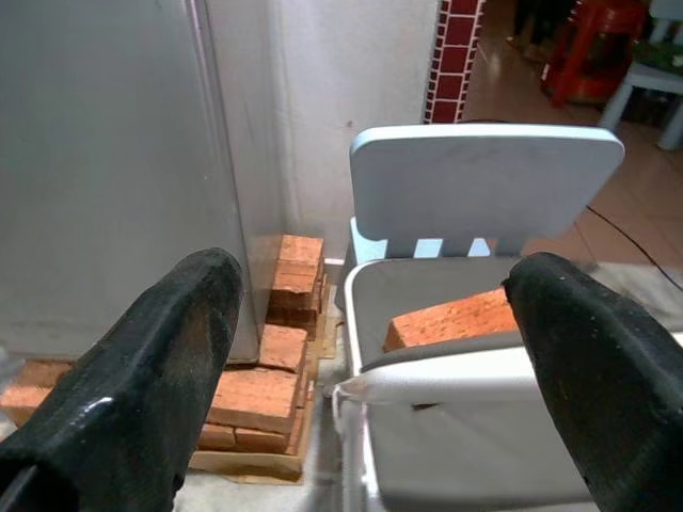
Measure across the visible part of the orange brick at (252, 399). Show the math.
True span ≈ 10.1 cm
Edge pixels: (249, 428), (257, 368)
Apparent span = √((257 − 249)² + (428 − 368)²) = 61 px
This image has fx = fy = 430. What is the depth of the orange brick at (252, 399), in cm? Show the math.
Depth = focal length × true span / apparent span = 430 × 10.1 / 61 = 71.2 cm
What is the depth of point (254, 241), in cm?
68.1
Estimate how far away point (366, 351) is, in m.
0.566
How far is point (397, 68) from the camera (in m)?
0.827
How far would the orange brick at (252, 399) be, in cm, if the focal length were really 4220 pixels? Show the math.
Depth = focal length × true span / apparent span = 4220 × 10.1 / 61 = 698.7 cm
